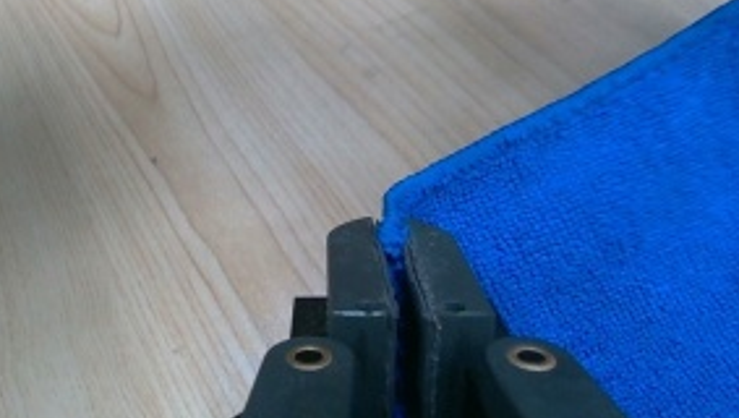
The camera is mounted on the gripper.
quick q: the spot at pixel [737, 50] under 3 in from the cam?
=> No
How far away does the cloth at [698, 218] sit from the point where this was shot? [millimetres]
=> 155 mm
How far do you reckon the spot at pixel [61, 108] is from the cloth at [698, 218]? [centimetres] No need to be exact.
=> 20 cm
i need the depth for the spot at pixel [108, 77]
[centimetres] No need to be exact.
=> 20 cm
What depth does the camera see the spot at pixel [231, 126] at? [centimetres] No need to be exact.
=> 19 cm
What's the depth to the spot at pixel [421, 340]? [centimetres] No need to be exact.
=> 8 cm
